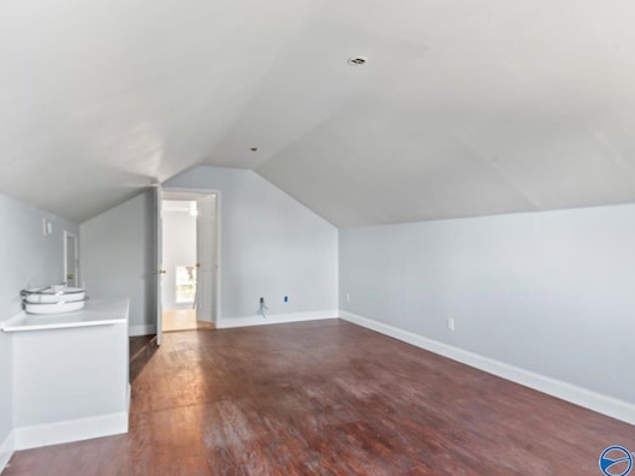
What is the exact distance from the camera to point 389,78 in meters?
2.84

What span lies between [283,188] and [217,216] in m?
1.08

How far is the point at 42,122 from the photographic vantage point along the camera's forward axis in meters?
1.71

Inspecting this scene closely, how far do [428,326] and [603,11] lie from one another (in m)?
3.79

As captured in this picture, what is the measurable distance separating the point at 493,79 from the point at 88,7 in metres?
2.13

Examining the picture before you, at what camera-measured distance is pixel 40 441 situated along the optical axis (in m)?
2.79

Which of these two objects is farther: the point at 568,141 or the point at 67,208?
the point at 67,208

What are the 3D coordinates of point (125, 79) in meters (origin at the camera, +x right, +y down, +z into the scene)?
(-0.72, -0.60, 1.66)

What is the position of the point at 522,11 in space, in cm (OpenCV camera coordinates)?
(92, -102, 188)

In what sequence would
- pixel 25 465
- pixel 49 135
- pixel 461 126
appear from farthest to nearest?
pixel 461 126 → pixel 25 465 → pixel 49 135

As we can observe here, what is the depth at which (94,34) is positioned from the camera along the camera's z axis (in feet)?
3.92

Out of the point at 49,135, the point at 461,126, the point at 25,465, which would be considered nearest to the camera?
the point at 49,135

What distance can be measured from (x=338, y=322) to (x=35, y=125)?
5500 millimetres

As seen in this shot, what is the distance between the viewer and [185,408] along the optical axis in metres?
3.40

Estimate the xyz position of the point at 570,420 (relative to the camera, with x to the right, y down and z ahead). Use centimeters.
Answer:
(180, 129, 298)

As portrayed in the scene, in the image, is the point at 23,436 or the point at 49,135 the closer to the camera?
the point at 49,135

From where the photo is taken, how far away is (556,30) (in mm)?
1925

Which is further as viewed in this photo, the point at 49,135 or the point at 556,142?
the point at 556,142

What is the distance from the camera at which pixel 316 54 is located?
8.61ft

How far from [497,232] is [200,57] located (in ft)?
10.6

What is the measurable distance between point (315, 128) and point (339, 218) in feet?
8.48

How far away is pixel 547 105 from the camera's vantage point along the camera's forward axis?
2.47 m

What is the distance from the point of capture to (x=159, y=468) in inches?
98.5
